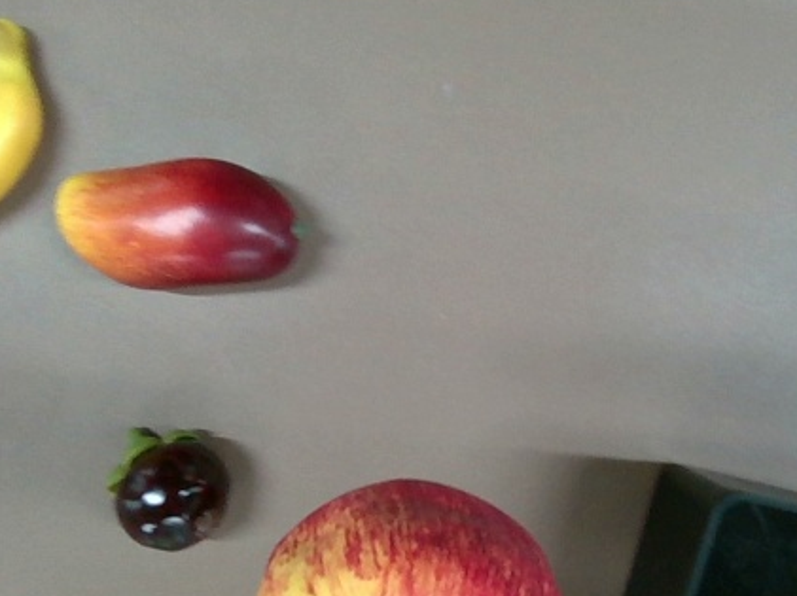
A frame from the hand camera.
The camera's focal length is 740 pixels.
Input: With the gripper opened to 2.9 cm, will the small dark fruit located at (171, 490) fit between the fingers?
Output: no
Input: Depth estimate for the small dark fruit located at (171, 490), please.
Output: Roughly 380 mm.
